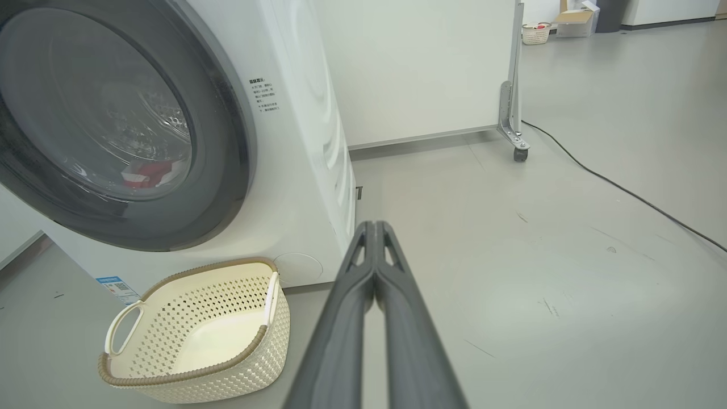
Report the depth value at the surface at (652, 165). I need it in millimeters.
681 mm

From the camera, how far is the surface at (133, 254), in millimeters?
515 mm

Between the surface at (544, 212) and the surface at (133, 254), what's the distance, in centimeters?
85.1 cm

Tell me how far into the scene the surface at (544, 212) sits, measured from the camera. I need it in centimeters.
62.6 cm

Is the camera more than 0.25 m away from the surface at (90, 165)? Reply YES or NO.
YES

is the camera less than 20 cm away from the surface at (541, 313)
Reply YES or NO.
NO

